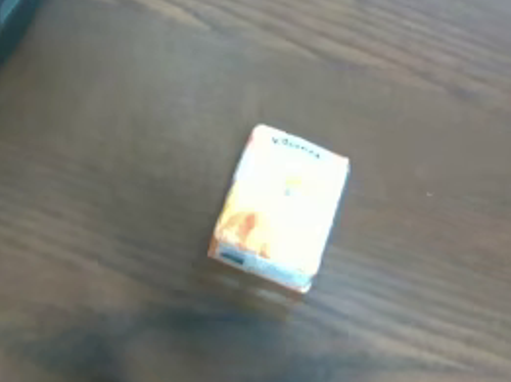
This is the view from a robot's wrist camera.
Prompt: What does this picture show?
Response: A small, mostly white box with orange markings sits on a brown wood-grain surface, and a bit of something dark shows in the top left corner.

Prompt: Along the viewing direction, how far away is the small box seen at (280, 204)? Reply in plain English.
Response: It's 310mm away.

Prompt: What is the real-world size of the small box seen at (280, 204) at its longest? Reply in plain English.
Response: Around 76mm long.

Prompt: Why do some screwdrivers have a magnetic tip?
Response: The magnetic tip holds steel screws in place so they don't fall off while you're driving them.

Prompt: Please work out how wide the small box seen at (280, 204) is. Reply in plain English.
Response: Something like 53mm.

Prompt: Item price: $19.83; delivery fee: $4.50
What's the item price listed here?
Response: It's $19.83.

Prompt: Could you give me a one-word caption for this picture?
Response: Box

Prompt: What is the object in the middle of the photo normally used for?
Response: It's normally used for holding and protecting a product inside it.

